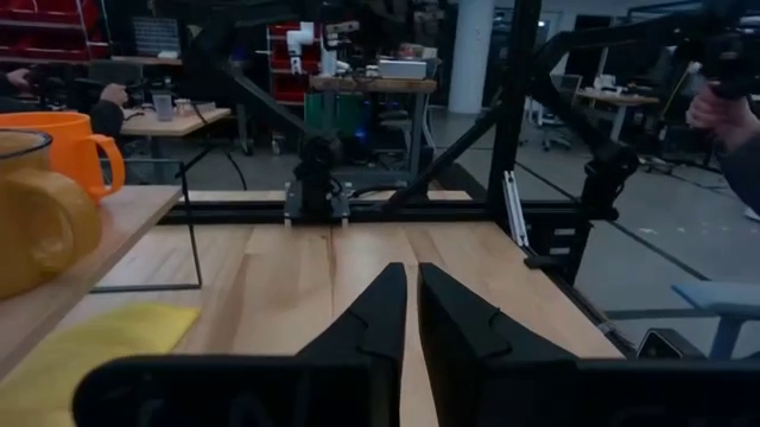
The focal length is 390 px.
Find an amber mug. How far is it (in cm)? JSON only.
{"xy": [49, 209], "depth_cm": 26.2}
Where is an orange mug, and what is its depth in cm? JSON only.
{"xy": [75, 160], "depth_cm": 35.8}
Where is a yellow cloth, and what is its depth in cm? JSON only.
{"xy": [144, 327], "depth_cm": 44.0}
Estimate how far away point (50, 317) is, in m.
0.251
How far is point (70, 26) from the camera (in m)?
3.978
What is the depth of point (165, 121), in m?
2.062
